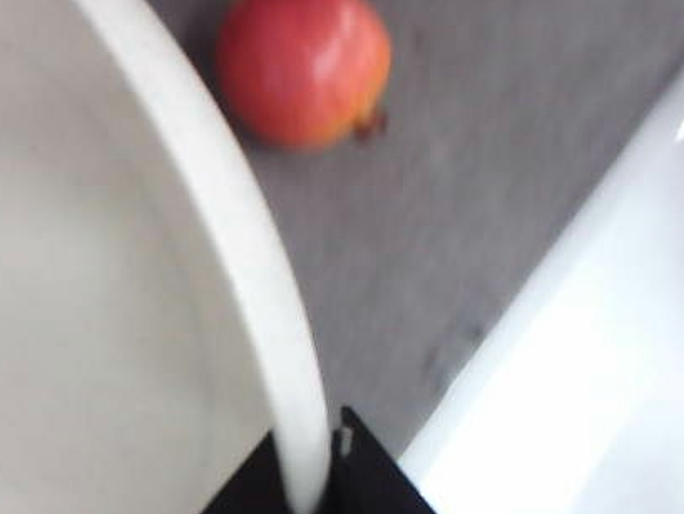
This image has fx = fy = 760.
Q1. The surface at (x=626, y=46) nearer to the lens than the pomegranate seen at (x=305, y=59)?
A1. Nope.

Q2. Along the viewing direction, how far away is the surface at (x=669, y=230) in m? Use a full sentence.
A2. Relative to the camera, the surface at (x=669, y=230) sits at a depth of 0.432 m.

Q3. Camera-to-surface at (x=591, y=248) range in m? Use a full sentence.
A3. The distance from the camera to the surface at (x=591, y=248) is 0.419 m.

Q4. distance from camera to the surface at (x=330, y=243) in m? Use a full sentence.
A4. The surface at (x=330, y=243) has a depth from the camera of 0.386 m.

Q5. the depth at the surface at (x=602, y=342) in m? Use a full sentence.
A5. The surface at (x=602, y=342) appears at a camera distance of 0.411 m.

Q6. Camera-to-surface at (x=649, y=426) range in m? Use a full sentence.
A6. The camera is separated from the surface at (x=649, y=426) by 0.410 m.

